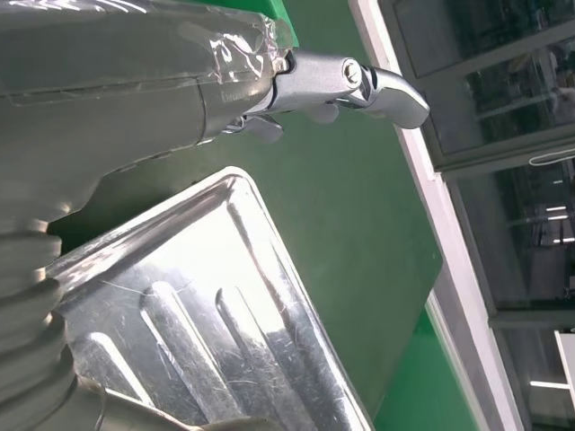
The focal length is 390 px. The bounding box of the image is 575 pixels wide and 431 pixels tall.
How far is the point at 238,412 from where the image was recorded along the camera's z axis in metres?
0.262

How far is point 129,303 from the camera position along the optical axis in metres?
0.219

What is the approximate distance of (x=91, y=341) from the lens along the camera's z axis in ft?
0.662

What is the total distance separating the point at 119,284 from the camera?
215 millimetres
